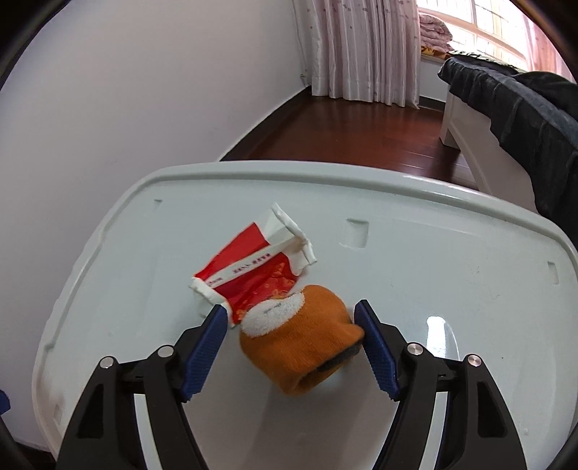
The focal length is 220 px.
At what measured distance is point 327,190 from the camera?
0.195 meters

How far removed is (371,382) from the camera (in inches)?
4.03

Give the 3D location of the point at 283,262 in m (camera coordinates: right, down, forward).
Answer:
(-0.005, 0.007, 0.131)

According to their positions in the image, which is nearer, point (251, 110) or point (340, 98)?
point (251, 110)

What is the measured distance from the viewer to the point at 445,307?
118 millimetres

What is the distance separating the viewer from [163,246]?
0.612 ft

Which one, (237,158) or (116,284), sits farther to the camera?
(237,158)

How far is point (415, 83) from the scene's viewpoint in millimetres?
1049

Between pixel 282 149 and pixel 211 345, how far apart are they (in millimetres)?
1071

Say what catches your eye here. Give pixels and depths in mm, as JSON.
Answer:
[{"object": "white table", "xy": [433, 260], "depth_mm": 139}, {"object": "wooden floor", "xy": [361, 126], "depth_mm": 1080}]

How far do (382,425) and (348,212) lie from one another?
156mm

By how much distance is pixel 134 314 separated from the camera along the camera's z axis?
14.7cm

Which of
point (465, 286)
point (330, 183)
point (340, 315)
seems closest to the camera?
point (340, 315)

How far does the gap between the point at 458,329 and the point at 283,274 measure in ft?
0.402

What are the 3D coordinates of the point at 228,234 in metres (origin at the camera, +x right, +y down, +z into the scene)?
(-0.053, -0.013, 0.182)

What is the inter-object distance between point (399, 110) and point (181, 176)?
5.316 feet

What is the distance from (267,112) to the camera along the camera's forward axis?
1.043 meters

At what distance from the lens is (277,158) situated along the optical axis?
962 mm
